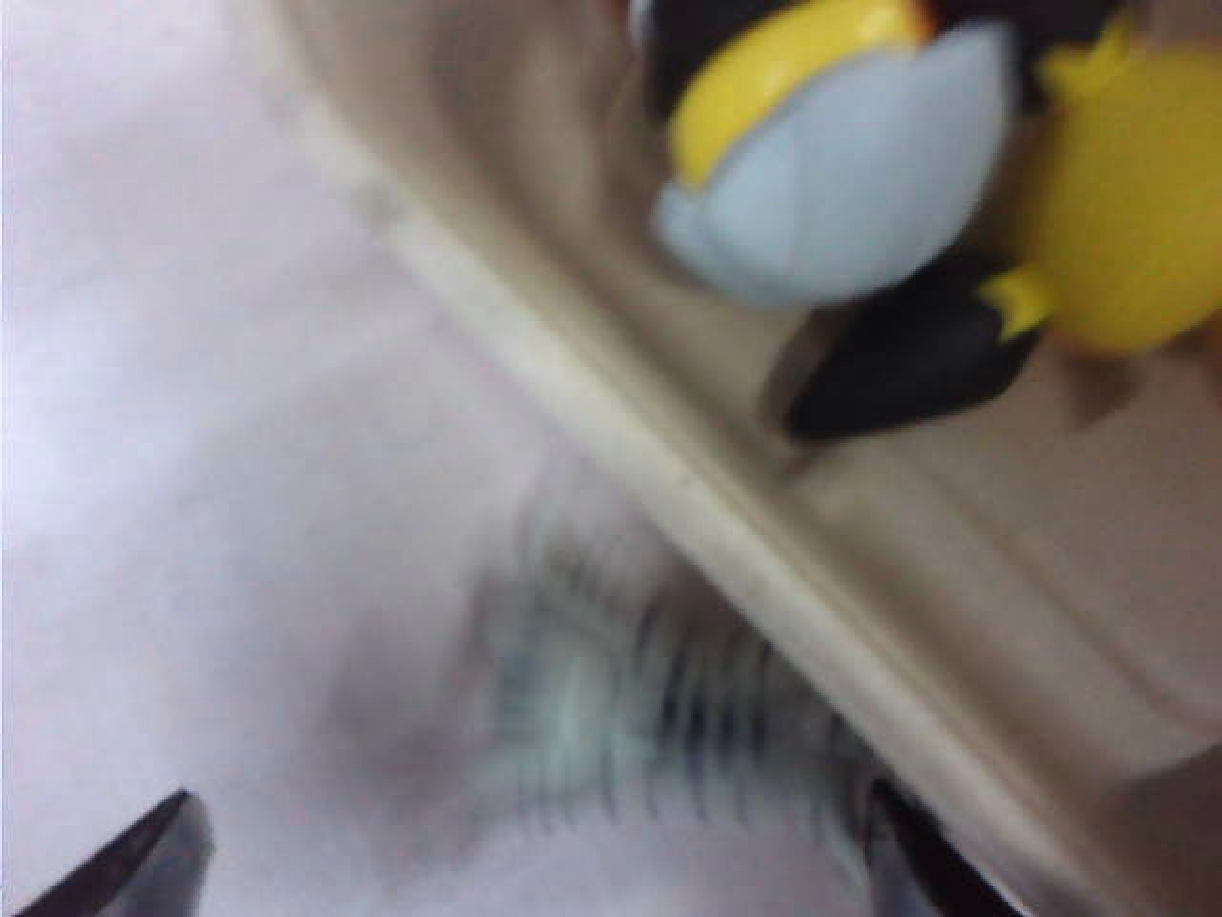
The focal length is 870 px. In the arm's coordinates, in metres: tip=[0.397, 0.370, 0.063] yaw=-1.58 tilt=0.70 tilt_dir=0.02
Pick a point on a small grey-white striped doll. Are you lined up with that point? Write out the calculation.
Small grey-white striped doll: at (631, 717)
Going straight down, the gripper lands at: (560, 756)
Gap right in the image ≈ 0.009 m
Gap up in the image ≈ 0.006 m
Image right, in the arm's axes = (cos(yaw), sin(yaw)) = (cos(-1.58), sin(-1.58)) = (-0.009, -1.000)
Image up, in the arm's axes = (-sin(yaw), cos(yaw)) = (1.000, -0.009)
Move = gap right × image right + gap up × image up = 0.009 × (-0.009, -1.000) + 0.006 × (1.000, -0.009) = (0.006, -0.009) m
Goal = tip + move = (0.397, 0.370) + (0.006, -0.009) = (0.403, 0.361) m
Length of the move = √(0.006² + (-0.009)²) = 0.011 m
Lined up (within 0.02 m)? 0.011 < 0.02, so yes
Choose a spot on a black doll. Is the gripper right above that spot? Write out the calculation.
Black doll: at (917, 365)
Going straight down, the gripper lands at: (560, 756)
Gap right in the image ≈ 0.043 m
Gap up in the image ≈ 0.050 m
Image right, in the arm's axes = (cos(yaw), sin(yaw)) = (cos(-1.58), sin(-1.58)) = (-0.009, -1.000)
Image up, in the arm's axes = (-sin(yaw), cos(yaw)) = (1.000, -0.009)
Move = gap right × image right + gap up × image up = 0.043 × (-0.009, -1.000) + 0.050 × (1.000, -0.009) = (0.050, -0.043) m
Goal = tip + move = (0.397, 0.370) + (0.050, -0.043) = (0.447, 0.327) m
Length of the move = √(0.050² + (-0.043)²) = 0.066 m
Lined up (within 0.02 m)? 0.066 ≥ 0.02, so no
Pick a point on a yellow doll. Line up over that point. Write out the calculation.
Yellow doll: at (1127, 213)
Going straight down, the gripper lands at: (560, 756)
Gap right in the image ≈ 0.059 m
Gap up in the image ≈ 0.063 m
Image right, in the arm's axes = (cos(yaw), sin(yaw)) = (cos(-1.58), sin(-1.58)) = (-0.009, -1.000)
Image up, in the arm's axes = (-sin(yaw), cos(yaw)) = (1.000, -0.009)
Move = gap right × image right + gap up × image up = 0.059 × (-0.009, -1.000) + 0.063 × (1.000, -0.009) = (0.062, -0.060) m
Goal = tip + move = (0.397, 0.370) + (0.062, -0.060) = (0.459, 0.310) m
Length of the move = √(0.062² + (-0.060)²) = 0.086 m
Lined up before the move (within 0.02 m)? 0.086 ≥ 0.02, so no
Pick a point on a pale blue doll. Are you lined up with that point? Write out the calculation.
Pale blue doll: at (841, 172)
Going straight down, the gripper lands at: (560, 756)
Gap right in the image ≈ 0.029 m
Gap up in the image ≈ 0.064 m
Image right, in the arm's axes = (cos(yaw), sin(yaw)) = (cos(-1.58), sin(-1.58)) = (-0.009, -1.000)
Image up, in the arm's axes = (-sin(yaw), cos(yaw)) = (1.000, -0.009)
Move = gap right × image right + gap up × image up = 0.029 × (-0.009, -1.000) + 0.064 × (1.000, -0.009) = (0.064, -0.030) m
Goal = tip + move = (0.397, 0.370) + (0.064, -0.030) = (0.461, 0.340) m
Length of the move = √(0.064² + (-0.030)²) = 0.071 m
Lined up (within 0.02 m)? 0.071 ≥ 0.02, so no
